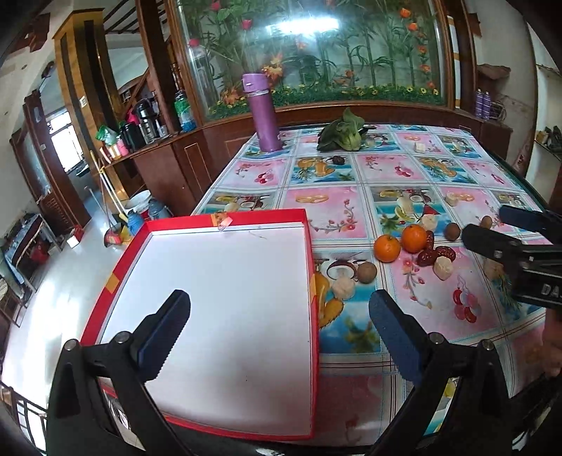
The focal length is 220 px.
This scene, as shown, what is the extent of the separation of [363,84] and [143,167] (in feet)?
5.508

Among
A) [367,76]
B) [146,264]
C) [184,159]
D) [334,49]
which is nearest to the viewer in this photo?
[146,264]

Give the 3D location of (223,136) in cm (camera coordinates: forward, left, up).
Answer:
(135.4, 38.2, 65.4)

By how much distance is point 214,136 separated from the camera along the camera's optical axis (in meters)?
1.363

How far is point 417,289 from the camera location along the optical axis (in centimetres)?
19.2

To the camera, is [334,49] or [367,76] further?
[367,76]

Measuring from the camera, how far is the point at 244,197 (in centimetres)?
39.2

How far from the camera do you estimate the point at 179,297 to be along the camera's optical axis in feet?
0.320

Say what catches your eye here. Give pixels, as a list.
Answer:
- red tray (306, 245)

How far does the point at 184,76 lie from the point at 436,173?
4.994 feet

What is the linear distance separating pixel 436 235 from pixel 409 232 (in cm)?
6.7

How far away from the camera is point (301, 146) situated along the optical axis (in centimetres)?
55.1

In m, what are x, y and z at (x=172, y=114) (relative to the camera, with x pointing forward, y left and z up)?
(1.273, 0.771, 0.848)

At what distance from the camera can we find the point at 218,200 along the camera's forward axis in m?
0.389

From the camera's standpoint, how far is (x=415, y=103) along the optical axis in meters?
1.039

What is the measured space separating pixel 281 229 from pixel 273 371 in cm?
18.8

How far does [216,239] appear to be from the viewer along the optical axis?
11.80 inches

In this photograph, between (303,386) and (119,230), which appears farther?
(119,230)
